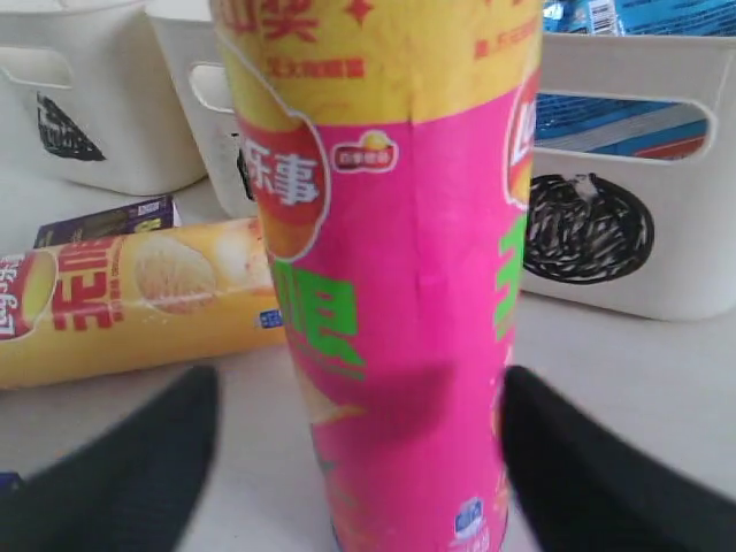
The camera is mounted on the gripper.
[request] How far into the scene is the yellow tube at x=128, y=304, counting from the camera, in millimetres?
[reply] 262 millimetres
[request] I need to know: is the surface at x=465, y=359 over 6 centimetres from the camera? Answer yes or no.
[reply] Yes
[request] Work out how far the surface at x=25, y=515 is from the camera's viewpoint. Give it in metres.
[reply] 0.066 metres
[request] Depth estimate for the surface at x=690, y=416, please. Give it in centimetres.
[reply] 23.8 centimetres
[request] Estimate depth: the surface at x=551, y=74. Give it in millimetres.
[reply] 228 millimetres
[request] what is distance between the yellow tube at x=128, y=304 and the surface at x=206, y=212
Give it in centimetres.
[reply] 17.4 centimetres
